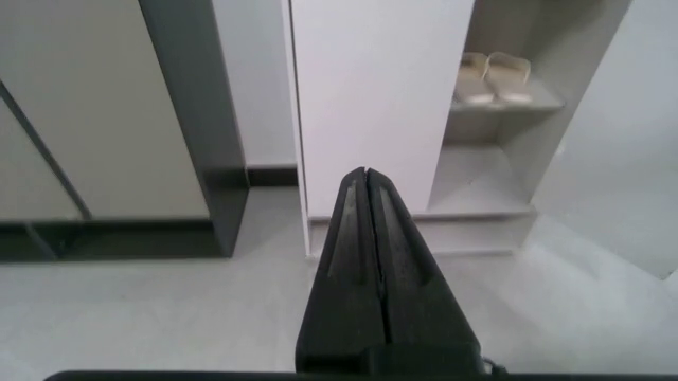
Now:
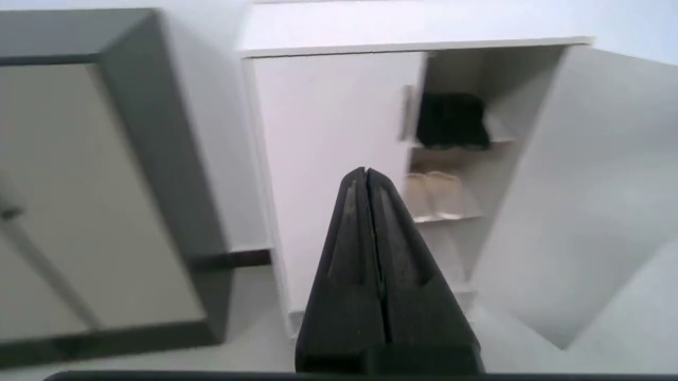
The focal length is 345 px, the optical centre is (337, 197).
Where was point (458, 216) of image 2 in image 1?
[529, 98]
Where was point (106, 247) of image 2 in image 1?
[94, 91]
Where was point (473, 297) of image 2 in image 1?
[533, 220]
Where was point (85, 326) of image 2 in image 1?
[78, 212]
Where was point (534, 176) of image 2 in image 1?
[652, 17]
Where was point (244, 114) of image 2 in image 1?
out of view
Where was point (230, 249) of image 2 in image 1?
[247, 162]
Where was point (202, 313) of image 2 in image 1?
[208, 209]
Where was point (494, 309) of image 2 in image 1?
[557, 247]
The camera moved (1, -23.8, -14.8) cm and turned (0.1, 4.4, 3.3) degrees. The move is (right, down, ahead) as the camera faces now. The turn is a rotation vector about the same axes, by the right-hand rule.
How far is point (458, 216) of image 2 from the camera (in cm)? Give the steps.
Match in image 1: (529, 98)
Lens distortion: small
With the camera's turn undone = (529, 98) rotated by (-0.1, -4.4, -3.3) degrees = (490, 93)
Disparity in y = 93 - 216 = -123 px
Pixels from centre = 93 - 197 = -104 px
Depth = (focal length × move down - pixels from centre × move ahead) / disparity = (345 × (-23.8) - (-104) × (-14.8)) / (-123) = (-8211 - 1539.2) / (-123) = -9750.2 / (-123) = 79.3 cm
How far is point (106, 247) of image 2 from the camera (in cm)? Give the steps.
Match in image 1: (94, 91)
Lens distortion: small
With the camera's turn undone = (94, 91) rotated by (-0.1, -4.4, -3.3) degrees = (46, 101)
Disparity in y = 101 - 247 = -146 px
Pixels from centre = 101 - 197 = -96 px
Depth = (focal length × move down - pixels from centre × move ahead) / disparity = (345 × (-23.8) - (-96) × (-14.8)) / (-146) = (-8211 - 1420.8) / (-146) = -9631.8 / (-146) = 66.0 cm
